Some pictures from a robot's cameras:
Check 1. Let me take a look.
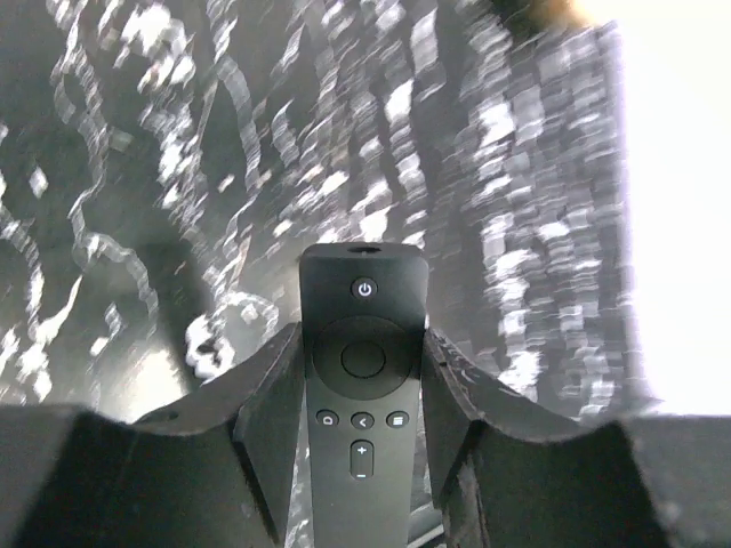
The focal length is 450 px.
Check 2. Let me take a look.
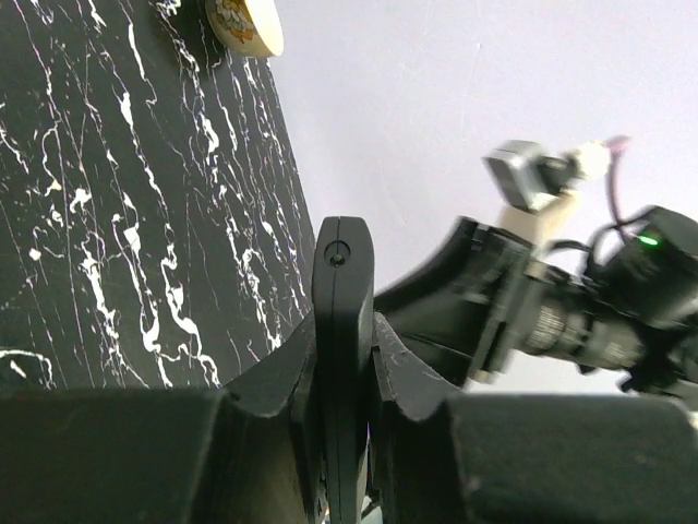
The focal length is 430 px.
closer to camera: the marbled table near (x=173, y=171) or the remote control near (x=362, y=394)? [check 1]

the remote control

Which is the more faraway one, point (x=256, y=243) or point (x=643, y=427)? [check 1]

point (x=256, y=243)

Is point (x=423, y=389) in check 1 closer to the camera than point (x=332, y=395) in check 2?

nope

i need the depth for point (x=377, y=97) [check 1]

35.6 cm

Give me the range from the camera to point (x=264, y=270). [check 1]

30.7 cm

